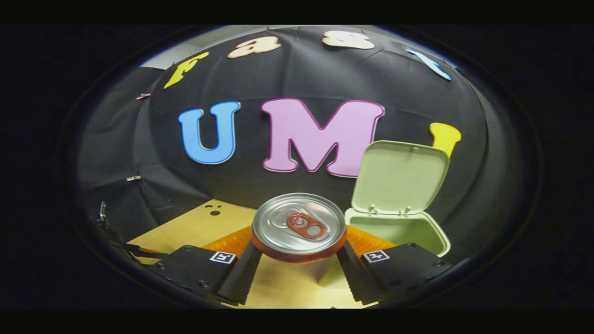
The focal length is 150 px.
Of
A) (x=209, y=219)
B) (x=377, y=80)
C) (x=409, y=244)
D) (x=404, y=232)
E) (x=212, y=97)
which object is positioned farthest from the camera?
(x=209, y=219)

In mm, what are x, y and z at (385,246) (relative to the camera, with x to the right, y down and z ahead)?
(68, 66, 84)

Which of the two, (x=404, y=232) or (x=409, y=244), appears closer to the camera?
(x=409, y=244)

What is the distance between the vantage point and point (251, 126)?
1.505 feet

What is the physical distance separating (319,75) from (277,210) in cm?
43.8

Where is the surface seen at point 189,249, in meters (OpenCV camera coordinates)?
(-0.072, 0.059, 0.063)

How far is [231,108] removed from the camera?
1.435ft

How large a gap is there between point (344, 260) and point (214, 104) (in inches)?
24.67

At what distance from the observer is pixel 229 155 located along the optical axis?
53.2 centimetres

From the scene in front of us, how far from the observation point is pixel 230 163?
0.56m

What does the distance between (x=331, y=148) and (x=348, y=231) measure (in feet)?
1.15

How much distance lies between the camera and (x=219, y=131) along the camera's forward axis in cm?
48.6

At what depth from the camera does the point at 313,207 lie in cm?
11.2

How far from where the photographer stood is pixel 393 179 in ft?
0.81

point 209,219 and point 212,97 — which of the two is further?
point 209,219

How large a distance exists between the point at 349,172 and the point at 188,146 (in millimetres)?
668

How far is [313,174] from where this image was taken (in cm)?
50.0

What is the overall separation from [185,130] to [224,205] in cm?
54.8

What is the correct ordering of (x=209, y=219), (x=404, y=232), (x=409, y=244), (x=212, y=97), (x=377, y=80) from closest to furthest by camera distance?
(x=409, y=244)
(x=404, y=232)
(x=377, y=80)
(x=212, y=97)
(x=209, y=219)

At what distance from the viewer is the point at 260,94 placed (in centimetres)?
40.5

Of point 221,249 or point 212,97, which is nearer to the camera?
point 221,249

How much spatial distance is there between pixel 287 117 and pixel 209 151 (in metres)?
0.37

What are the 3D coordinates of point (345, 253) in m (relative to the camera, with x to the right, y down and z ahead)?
(0.036, 0.069, 0.088)
